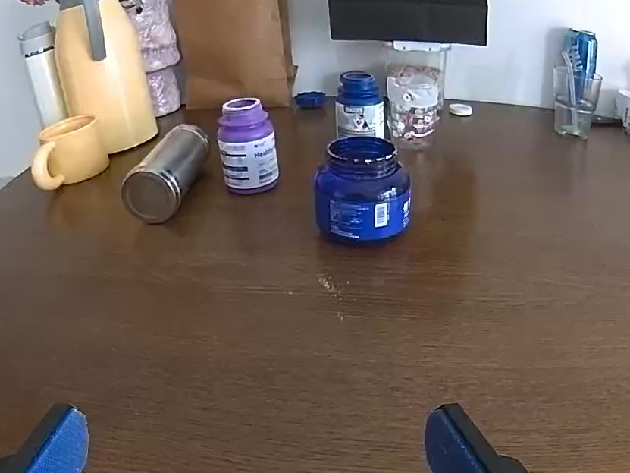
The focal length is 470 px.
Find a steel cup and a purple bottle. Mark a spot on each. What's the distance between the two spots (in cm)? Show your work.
Steel cup: at (164, 174), depth ≈ 45.8 cm
Purple bottle: at (249, 146), depth ≈ 48.2 cm
Offset in the image plane ≈ 9.2 cm
Depth offset = 48.2 − 45.8 = 2.4 cm
Distance = √(offset in the image plane² + depth offset²) = √(9.2² + 2.4²) = 9.5 cm
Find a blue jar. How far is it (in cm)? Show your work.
Location: (362, 201)
Edges: (314, 189), (411, 189)
Span in pixels = 411 − 314 = 97 px
True span ≈ 8.4 cm
Depth = focal length × true span / span in pixels = 470 × 8.4 / 97 = 40.7 cm
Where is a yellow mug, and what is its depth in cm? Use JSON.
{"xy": [68, 150], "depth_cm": 58.8}
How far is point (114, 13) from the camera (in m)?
0.594
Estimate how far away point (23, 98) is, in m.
0.979
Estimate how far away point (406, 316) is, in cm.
33.3
